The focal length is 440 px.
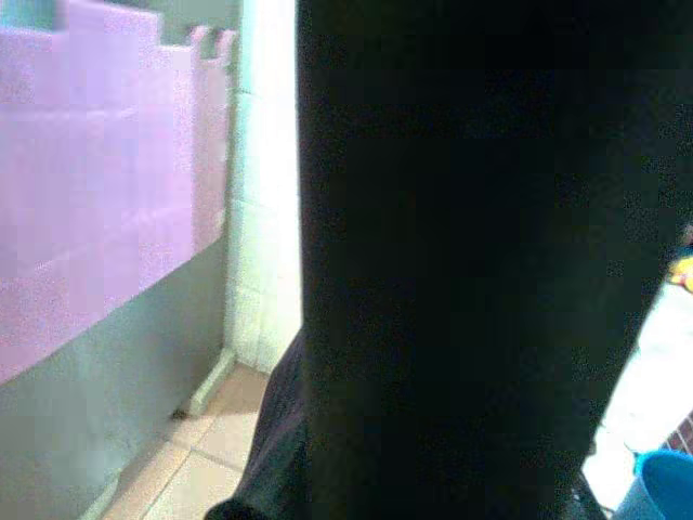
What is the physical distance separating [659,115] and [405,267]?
0.04 metres

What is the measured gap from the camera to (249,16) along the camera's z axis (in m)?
0.85

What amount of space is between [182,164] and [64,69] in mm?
259

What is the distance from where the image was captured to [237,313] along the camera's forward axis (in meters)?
1.18

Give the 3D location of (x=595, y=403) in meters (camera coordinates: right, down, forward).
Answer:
(0.041, 0.025, 0.073)

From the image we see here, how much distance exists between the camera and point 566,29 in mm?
61

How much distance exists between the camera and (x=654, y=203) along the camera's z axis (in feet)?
0.22

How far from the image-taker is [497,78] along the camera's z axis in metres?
0.06

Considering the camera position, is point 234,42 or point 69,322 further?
point 234,42

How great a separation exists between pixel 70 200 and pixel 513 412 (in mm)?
578

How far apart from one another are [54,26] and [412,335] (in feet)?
1.74

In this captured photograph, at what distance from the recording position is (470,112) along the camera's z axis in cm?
6.5

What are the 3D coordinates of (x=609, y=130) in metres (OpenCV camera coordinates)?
(0.038, -0.018, 0.063)

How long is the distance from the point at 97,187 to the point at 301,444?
22.61 inches

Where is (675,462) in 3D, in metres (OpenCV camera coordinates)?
(0.680, 0.429, 0.921)

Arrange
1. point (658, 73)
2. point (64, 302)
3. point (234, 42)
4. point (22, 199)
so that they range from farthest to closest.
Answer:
point (234, 42)
point (64, 302)
point (22, 199)
point (658, 73)

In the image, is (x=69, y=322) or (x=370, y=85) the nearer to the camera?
(x=370, y=85)

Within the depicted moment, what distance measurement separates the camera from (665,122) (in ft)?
0.20

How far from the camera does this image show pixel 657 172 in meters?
0.06

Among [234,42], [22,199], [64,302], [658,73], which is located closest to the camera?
[658,73]

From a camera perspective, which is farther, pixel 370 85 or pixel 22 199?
pixel 22 199

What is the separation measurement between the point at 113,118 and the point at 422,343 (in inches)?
23.20

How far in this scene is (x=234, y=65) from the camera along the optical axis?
89.2 centimetres
